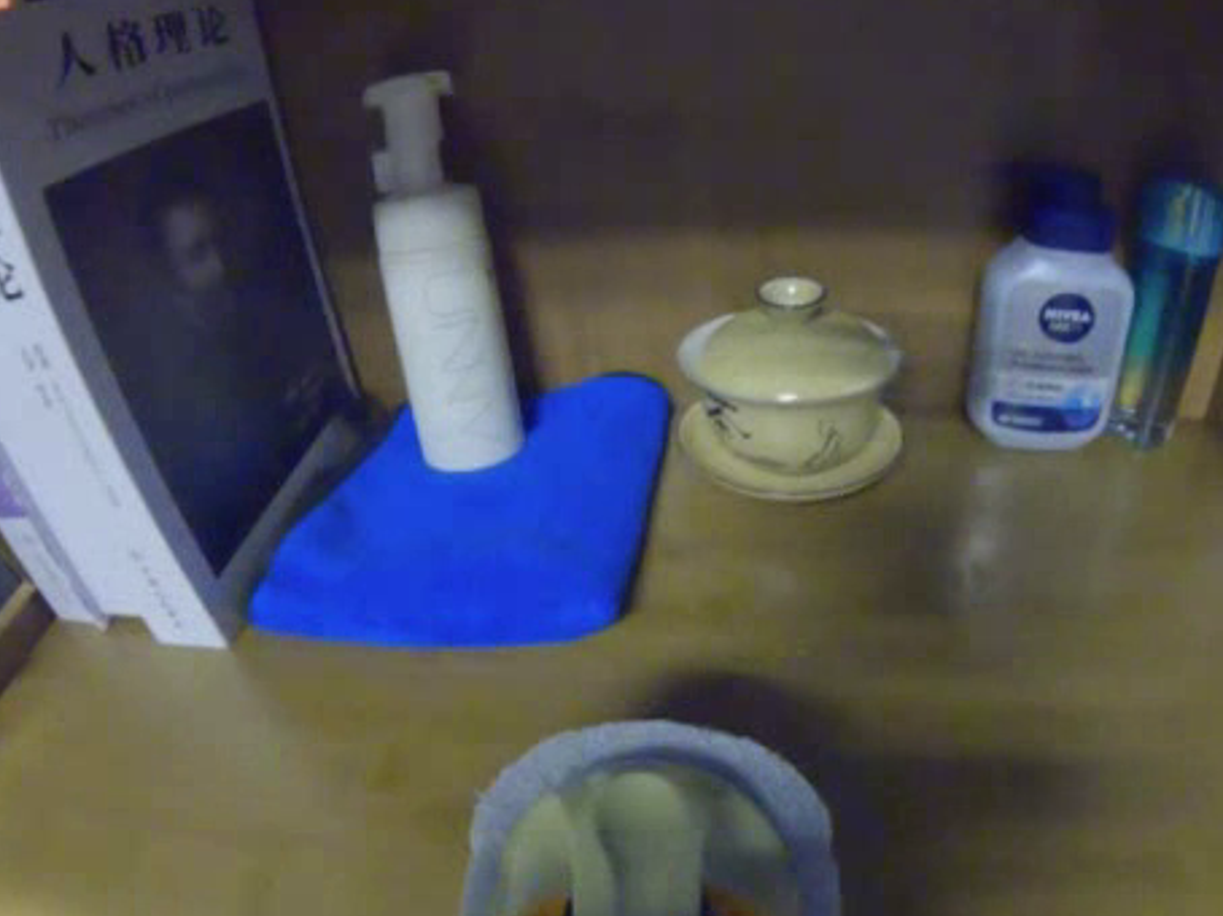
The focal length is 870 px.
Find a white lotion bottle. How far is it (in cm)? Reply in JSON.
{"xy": [426, 216], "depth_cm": 28.7}
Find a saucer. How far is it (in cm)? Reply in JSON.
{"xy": [715, 459], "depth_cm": 33.0}
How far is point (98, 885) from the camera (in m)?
0.209
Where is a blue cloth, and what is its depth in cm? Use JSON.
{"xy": [440, 559], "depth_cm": 29.0}
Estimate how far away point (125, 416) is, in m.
0.231
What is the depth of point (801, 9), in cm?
25.2
